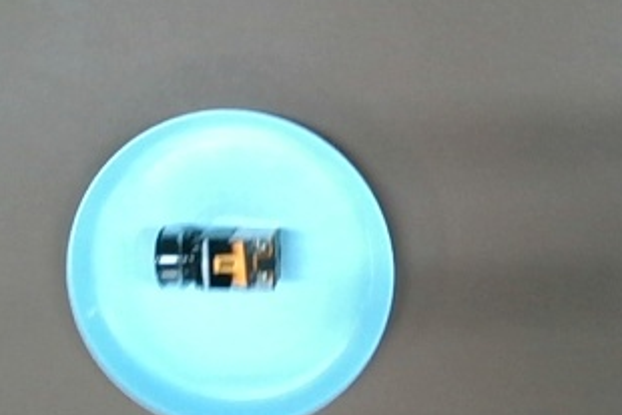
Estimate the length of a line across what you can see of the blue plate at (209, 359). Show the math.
Physical size ≈ 18.6 cm
Edge pixels: (67, 271), (392, 271)
Apparent size = 392 − 67 = 325 px
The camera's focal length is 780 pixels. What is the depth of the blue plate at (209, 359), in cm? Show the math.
Distance = focal length × physical size / apparent size = 780 × 18.6 / 325 = 44.6 cm
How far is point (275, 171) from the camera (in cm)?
44.2
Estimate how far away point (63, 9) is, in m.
0.438
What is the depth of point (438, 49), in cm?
43.4
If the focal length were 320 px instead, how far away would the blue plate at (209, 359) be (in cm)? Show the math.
Distance = focal length × physical size / apparent size = 320 × 18.6 / 325 = 18.3 cm
